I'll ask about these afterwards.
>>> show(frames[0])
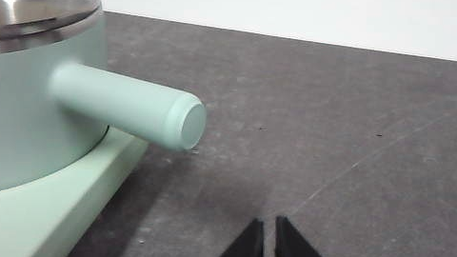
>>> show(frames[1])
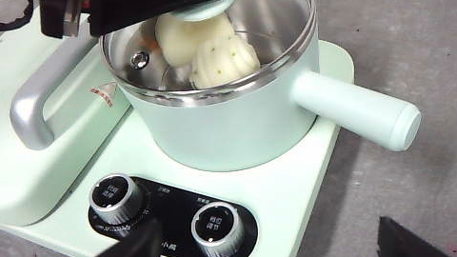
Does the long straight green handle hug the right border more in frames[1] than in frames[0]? Yes.
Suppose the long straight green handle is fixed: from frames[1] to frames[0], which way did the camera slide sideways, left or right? Right.
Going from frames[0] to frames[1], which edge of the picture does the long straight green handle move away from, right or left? Left.
